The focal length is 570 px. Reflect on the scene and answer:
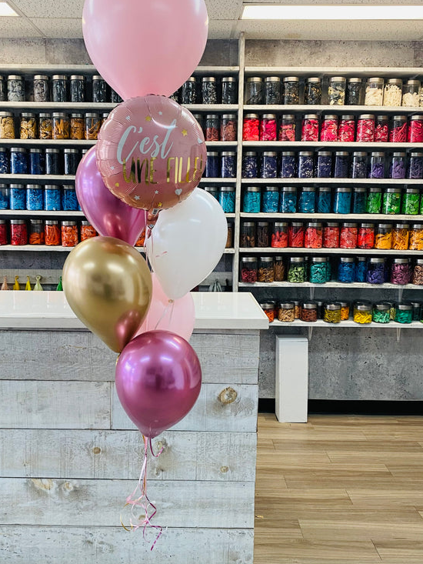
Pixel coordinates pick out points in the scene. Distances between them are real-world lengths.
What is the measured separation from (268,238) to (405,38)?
153cm

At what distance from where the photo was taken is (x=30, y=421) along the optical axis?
2097 millimetres

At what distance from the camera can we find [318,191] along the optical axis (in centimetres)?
374

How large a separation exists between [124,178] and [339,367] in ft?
10.1

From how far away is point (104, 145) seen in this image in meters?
1.31

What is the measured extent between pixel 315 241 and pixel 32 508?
2.36m

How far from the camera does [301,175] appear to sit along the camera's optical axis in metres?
3.64

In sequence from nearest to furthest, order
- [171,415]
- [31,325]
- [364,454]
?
[171,415] → [31,325] → [364,454]

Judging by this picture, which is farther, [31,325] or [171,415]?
[31,325]

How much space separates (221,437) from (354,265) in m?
2.00

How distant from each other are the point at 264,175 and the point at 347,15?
3.35ft

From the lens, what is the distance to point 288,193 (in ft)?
12.0

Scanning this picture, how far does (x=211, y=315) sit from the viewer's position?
2105mm

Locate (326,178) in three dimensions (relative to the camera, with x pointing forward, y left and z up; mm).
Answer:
(3633, -728, 655)

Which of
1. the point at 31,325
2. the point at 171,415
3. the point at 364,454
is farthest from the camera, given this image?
the point at 364,454

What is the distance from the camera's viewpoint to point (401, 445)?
3.52m

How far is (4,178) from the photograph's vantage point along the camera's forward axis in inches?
145

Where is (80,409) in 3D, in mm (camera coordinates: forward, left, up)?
(2101, 490, -476)

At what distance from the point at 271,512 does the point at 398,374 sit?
5.85ft

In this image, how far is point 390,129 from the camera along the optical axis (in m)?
3.73

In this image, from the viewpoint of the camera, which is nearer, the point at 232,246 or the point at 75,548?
the point at 75,548

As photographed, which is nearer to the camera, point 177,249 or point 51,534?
point 177,249

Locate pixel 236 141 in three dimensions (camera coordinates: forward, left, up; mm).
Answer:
(3576, -156, 886)
